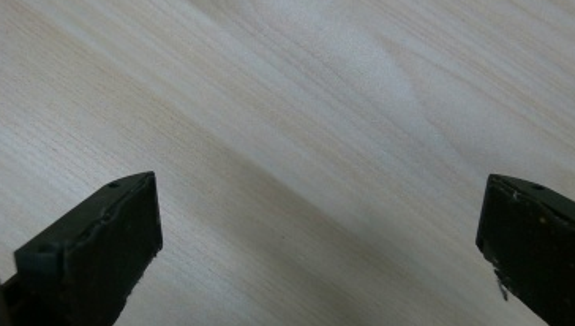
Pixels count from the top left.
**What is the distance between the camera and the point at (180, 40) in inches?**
Approximately 5.4 in.

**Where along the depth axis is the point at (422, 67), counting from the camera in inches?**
Approximately 5.4 in.

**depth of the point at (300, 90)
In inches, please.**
Approximately 5.4 in.

